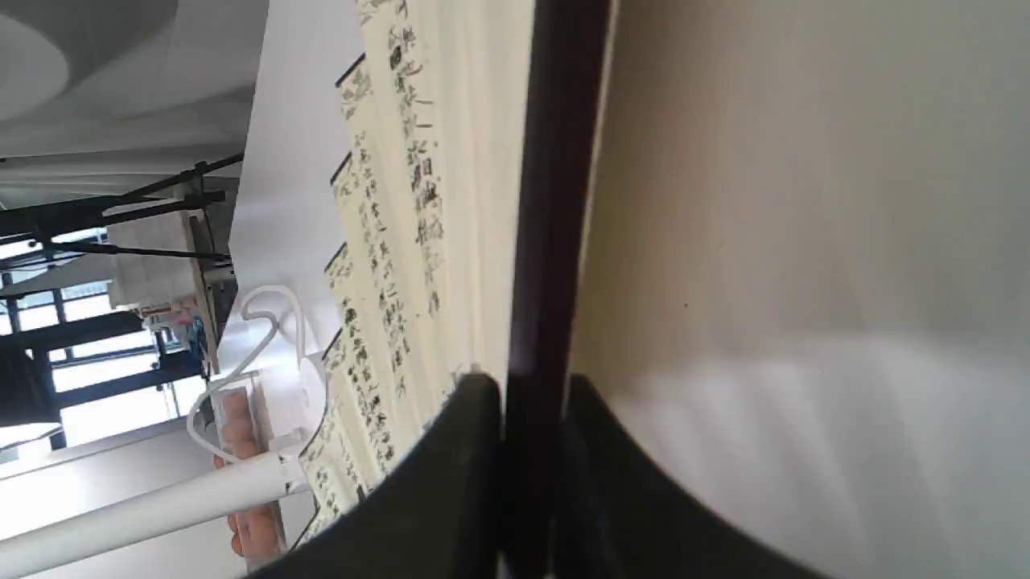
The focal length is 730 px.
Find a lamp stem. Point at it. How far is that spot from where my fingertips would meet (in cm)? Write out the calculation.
Where the fingertips would meet: pixel (522, 429), depth ≈ 12.1 cm
Lamp stem: pixel (144, 507), depth ≈ 44.9 cm
Forward = object depth - fingertip depth = 44.9 - 12.1 = 32.8 cm
Right of the fingertips ≈ -23.0 cm
Down from the fingertips ≈ 12.7 cm
Straight-line distance = √(forward² + right² + down²) = √(32.8² + (-23.0)² + 12.7²) = 42.0 cm
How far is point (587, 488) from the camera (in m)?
0.081
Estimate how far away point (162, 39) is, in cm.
193.5
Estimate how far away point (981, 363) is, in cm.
10.9
